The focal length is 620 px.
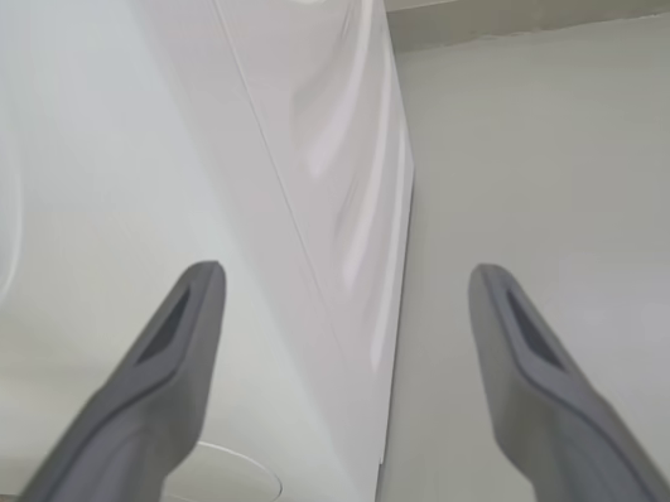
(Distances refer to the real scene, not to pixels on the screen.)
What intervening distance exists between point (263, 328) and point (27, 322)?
13.1cm

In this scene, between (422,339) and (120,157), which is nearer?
(120,157)

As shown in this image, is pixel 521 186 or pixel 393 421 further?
pixel 521 186

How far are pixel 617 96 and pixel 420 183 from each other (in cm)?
26.8

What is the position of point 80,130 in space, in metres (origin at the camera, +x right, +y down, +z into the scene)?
(-0.093, -0.044, 0.227)

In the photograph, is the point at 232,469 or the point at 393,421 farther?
the point at 393,421

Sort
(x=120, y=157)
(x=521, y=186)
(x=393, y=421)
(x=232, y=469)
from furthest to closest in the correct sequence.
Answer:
(x=521, y=186), (x=393, y=421), (x=232, y=469), (x=120, y=157)

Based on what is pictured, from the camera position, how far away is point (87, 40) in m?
0.200

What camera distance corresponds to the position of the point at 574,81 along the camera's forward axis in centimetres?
80.3

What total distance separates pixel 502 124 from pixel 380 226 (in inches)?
12.91

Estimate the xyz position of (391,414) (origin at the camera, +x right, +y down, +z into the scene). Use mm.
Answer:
(46, 134, 516)

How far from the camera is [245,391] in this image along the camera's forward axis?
0.336 metres

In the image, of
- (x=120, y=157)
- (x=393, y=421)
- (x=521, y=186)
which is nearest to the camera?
(x=120, y=157)

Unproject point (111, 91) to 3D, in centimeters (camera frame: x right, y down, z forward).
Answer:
(-7.6, -5.4, 21.2)

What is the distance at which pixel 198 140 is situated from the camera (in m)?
0.225

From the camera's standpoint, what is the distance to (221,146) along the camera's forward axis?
0.790 feet

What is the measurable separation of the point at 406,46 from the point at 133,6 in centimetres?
83.2

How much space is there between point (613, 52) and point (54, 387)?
30.91 inches

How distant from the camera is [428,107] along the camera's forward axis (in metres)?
0.849

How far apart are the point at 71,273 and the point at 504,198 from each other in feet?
1.626

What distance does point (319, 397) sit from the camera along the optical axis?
1.119ft

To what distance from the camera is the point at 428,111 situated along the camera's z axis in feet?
2.753

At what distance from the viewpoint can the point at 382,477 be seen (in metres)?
0.478
